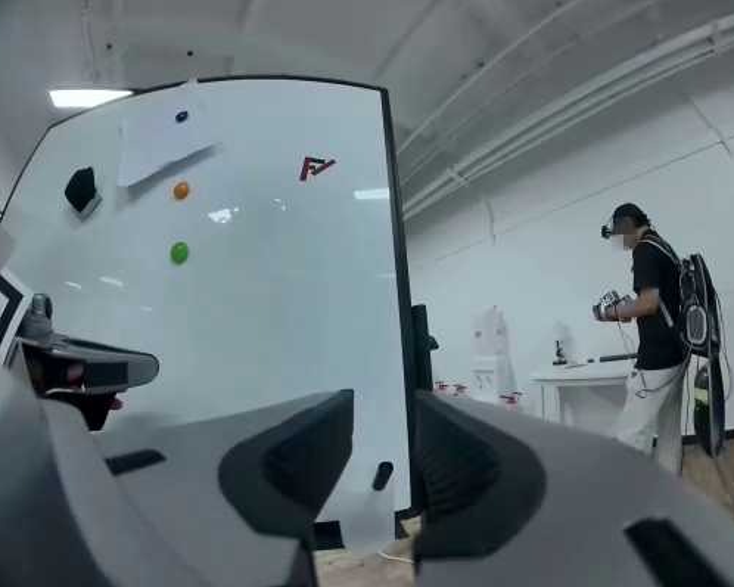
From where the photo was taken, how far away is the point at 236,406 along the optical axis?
25.8 cm

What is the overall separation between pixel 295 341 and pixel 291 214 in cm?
19.4

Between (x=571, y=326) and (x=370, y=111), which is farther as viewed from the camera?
(x=571, y=326)

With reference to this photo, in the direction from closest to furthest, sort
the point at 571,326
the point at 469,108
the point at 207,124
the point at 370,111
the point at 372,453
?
the point at 372,453, the point at 207,124, the point at 370,111, the point at 571,326, the point at 469,108

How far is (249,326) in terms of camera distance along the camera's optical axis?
0.933 feet

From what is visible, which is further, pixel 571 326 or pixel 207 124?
pixel 571 326

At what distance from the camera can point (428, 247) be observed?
10.525ft

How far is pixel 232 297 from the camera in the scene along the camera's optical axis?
0.287 metres

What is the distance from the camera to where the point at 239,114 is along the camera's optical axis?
35.6cm

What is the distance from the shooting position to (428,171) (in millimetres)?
2747

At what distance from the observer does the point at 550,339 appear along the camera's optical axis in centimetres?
168.3

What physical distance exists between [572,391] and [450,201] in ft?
8.961

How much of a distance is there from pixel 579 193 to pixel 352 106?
2.348 meters

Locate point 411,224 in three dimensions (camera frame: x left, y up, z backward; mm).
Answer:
(-750, 1149, -3564)

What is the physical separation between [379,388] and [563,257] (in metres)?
2.296

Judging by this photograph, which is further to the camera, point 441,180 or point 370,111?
point 441,180

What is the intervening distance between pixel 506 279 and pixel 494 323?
49.9 centimetres

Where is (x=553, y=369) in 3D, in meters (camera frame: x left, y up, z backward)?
(-1.517, -0.648, -1.444)

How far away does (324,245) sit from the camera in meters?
0.331

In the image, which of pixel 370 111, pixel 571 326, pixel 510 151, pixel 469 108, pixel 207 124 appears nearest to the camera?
pixel 207 124

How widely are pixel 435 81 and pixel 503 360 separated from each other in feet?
10.548

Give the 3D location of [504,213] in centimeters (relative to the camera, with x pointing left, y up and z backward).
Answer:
(-158.3, 91.7, -219.5)

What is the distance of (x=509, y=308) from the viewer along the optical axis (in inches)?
82.10
